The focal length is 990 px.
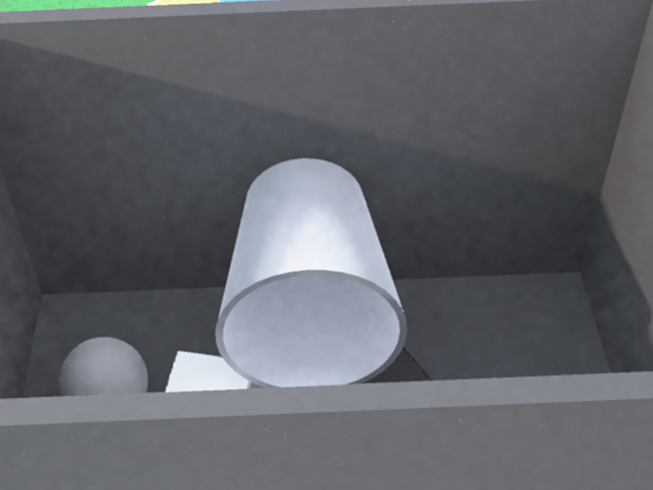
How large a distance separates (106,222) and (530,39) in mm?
216

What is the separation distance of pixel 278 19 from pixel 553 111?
132mm

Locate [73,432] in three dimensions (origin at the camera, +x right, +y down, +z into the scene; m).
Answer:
(-0.069, 0.051, 0.267)

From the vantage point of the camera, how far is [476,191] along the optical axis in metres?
0.475

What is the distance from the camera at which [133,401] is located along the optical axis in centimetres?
26.8

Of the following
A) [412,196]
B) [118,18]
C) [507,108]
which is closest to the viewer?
[118,18]

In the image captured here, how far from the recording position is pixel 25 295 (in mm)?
483

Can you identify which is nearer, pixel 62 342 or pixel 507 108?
pixel 507 108

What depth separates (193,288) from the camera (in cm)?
51.6

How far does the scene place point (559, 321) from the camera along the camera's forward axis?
500mm

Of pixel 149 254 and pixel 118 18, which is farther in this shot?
pixel 149 254

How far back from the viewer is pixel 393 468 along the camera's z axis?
0.947 feet

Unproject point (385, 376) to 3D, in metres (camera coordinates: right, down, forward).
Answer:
(0.028, 0.062, 0.467)

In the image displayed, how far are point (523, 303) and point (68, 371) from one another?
229mm

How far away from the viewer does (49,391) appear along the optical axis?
1.548ft

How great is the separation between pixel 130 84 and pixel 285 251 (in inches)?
4.20

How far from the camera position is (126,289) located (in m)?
0.515
